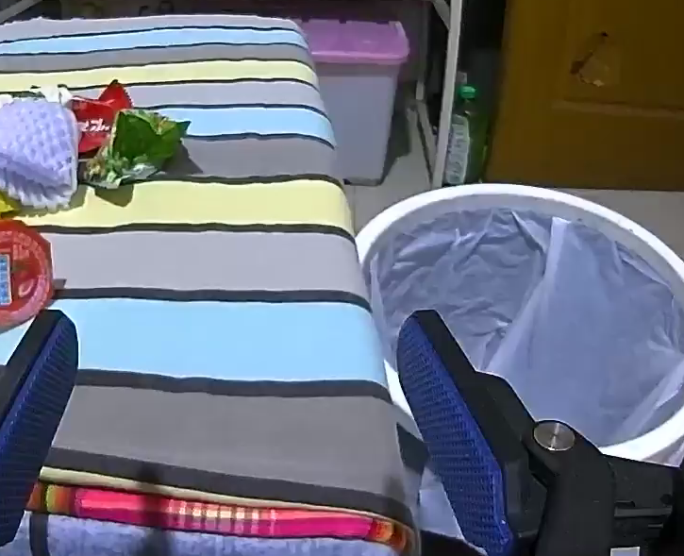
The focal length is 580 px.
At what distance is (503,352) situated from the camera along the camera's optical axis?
0.47 metres

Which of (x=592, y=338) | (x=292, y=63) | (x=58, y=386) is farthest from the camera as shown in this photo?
(x=292, y=63)

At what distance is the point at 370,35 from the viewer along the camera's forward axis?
3.868 feet

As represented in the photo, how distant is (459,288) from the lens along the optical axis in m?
0.46

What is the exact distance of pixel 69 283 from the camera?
251 mm

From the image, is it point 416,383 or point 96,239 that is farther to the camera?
point 96,239

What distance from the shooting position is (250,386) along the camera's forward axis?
0.712ft

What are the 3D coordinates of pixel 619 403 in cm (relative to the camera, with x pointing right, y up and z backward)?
(20.0, -9.5, -37.6)

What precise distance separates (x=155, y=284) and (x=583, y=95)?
1.20 metres

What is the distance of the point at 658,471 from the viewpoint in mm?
80

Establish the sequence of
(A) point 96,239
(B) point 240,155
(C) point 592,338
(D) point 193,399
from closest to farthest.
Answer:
1. (D) point 193,399
2. (A) point 96,239
3. (B) point 240,155
4. (C) point 592,338

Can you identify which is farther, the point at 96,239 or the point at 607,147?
the point at 607,147

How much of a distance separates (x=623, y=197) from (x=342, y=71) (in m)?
0.78

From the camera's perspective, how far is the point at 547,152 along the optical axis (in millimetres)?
1276

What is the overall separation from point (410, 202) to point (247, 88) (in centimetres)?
16.0

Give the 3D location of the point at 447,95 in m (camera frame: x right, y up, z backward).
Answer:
(0.221, 0.356, -1.121)

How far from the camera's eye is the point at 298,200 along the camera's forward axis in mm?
319

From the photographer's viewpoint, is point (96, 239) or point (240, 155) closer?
point (96, 239)

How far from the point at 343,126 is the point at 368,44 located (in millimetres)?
180

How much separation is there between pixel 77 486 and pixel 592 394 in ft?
1.20

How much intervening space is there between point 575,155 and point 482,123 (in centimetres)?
25.5

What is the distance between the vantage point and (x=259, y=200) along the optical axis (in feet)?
1.04

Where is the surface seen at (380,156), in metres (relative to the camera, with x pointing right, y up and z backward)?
(0.088, 0.263, -1.257)
